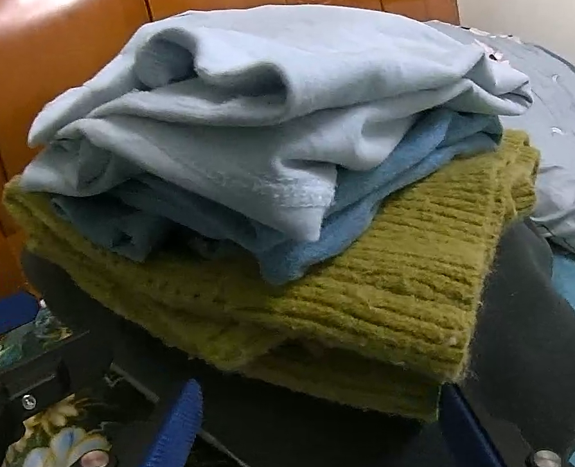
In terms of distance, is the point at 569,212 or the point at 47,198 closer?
the point at 47,198

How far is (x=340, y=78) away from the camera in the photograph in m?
0.07

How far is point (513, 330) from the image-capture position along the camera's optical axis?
5.17 inches

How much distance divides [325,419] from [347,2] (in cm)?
88.3

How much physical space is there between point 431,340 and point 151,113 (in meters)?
0.09

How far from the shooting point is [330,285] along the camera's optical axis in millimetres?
110

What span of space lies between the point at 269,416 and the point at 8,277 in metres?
0.48

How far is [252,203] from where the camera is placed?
8.3 cm

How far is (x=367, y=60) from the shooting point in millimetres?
79

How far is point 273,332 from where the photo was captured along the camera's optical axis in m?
0.12

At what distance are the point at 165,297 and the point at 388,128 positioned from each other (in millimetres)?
91

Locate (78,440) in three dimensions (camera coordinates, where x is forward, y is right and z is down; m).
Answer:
(0.282, -0.193, 0.178)

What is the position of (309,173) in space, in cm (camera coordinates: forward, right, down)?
(8.4, 0.5, -1.3)

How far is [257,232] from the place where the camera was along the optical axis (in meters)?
0.10

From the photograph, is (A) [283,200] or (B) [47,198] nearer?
(A) [283,200]

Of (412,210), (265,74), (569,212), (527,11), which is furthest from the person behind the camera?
(527,11)

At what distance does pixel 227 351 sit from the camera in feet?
0.40

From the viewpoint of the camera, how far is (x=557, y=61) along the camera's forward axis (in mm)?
1017

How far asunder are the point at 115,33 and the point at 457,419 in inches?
22.33

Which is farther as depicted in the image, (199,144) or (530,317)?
(530,317)

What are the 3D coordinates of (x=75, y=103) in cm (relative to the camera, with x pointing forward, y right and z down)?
(14.5, -9.0, -5.7)

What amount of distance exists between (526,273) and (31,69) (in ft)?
1.78

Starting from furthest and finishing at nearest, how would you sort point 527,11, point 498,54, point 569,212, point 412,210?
point 527,11
point 498,54
point 569,212
point 412,210
